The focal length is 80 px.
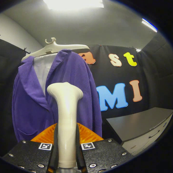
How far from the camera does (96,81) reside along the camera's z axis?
0.892 meters

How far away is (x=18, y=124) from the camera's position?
0.612ft

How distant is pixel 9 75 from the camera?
22.09 inches

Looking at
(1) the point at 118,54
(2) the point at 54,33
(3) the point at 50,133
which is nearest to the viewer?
(3) the point at 50,133

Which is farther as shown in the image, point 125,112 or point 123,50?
point 123,50

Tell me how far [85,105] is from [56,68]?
0.177 metres

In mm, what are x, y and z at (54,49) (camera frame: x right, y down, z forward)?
(-149, -215, 332)

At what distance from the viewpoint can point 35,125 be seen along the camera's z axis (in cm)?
20.1

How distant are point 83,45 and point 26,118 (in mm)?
456

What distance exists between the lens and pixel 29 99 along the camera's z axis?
0.218 metres

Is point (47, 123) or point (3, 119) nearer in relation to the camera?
point (47, 123)

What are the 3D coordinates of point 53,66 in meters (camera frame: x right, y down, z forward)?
(-0.110, -0.083, 0.250)

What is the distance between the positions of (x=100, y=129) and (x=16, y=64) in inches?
46.34

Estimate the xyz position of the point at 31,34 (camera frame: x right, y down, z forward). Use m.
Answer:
(-1.512, -1.963, 1.463)

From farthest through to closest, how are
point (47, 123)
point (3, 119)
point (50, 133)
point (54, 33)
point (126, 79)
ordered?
point (54, 33) → point (126, 79) → point (3, 119) → point (47, 123) → point (50, 133)

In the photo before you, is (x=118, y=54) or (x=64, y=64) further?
(x=118, y=54)

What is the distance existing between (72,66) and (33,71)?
0.529 ft

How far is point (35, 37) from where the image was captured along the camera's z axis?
171.1 cm

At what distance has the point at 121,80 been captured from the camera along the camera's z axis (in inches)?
35.54

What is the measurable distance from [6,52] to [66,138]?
116.0 cm

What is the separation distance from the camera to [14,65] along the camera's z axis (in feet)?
2.135

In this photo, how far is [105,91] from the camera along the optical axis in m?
0.859

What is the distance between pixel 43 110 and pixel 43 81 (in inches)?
5.06
